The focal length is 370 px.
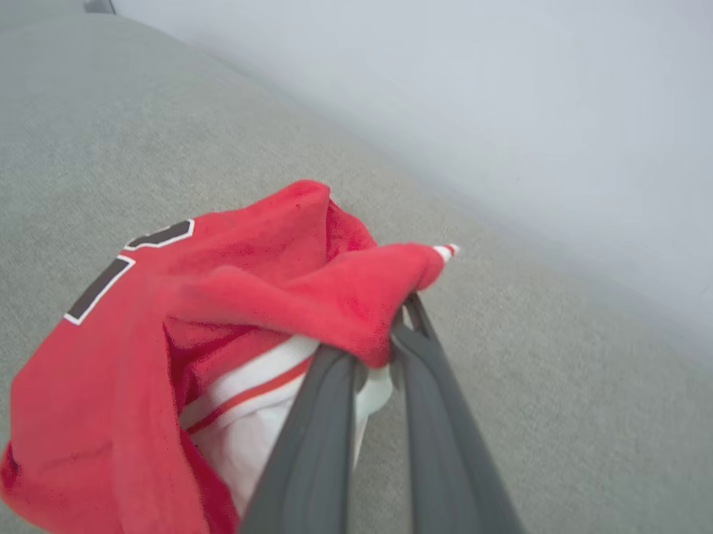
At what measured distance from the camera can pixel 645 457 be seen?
0.766 ft

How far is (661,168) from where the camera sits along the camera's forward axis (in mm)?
323

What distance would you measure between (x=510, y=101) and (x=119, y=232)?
0.390 metres

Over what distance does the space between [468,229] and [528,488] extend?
21.8 cm

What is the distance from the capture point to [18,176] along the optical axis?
0.316 meters

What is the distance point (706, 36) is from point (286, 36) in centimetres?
47.3

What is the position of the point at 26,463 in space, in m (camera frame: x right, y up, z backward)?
(-0.171, -0.102, -0.187)

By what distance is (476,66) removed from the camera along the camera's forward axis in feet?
1.224

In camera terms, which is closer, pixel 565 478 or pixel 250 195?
pixel 565 478

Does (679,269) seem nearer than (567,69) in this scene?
No

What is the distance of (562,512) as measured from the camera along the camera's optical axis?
0.687 feet

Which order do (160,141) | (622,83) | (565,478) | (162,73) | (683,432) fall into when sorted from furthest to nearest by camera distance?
(162,73) > (160,141) > (622,83) > (683,432) > (565,478)

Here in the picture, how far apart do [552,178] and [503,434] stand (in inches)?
11.67

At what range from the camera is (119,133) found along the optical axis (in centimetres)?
36.3

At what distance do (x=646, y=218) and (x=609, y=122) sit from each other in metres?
0.112

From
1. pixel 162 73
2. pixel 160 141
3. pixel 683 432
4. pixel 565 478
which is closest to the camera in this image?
pixel 565 478

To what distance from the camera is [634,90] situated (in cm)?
30.0

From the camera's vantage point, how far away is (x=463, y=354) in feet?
0.855

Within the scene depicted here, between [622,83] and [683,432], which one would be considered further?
[622,83]

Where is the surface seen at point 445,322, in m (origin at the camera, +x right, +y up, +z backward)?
(0.069, -0.042, -0.276)

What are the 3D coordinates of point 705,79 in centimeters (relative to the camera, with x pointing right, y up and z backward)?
(28.4, 15.3, -26.4)

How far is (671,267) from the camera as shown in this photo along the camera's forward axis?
1.219 feet

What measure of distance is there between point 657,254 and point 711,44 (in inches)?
8.25
